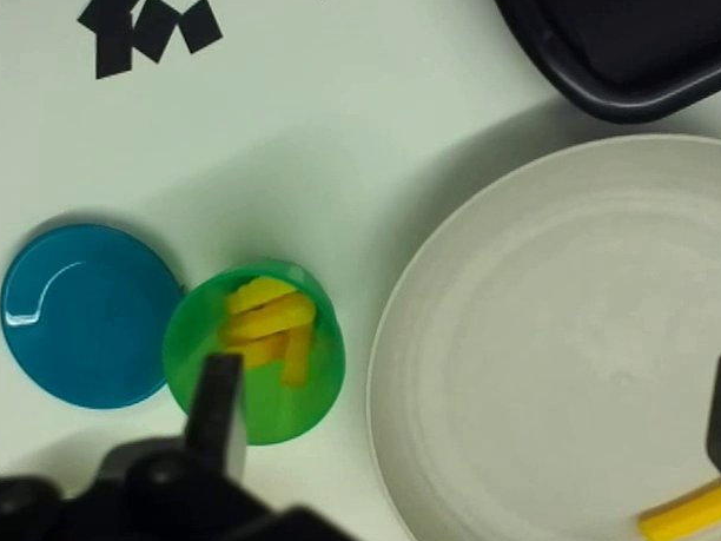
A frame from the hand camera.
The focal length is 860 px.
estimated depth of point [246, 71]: 15.9in.
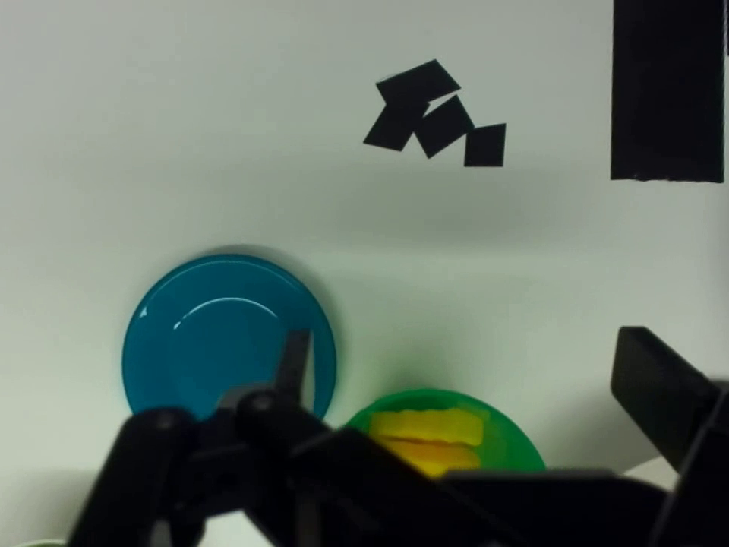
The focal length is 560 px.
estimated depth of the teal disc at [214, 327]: 10.1in.
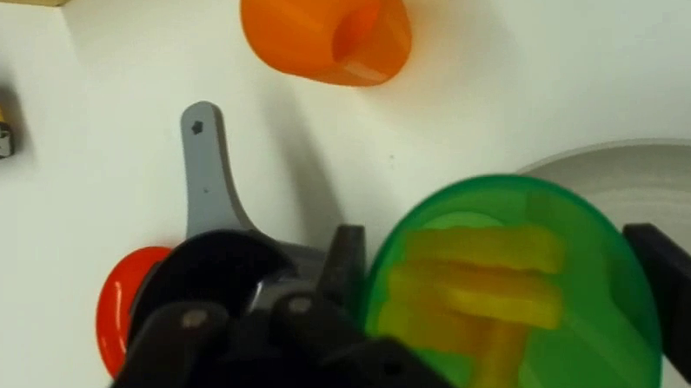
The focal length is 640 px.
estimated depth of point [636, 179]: 11.3in.
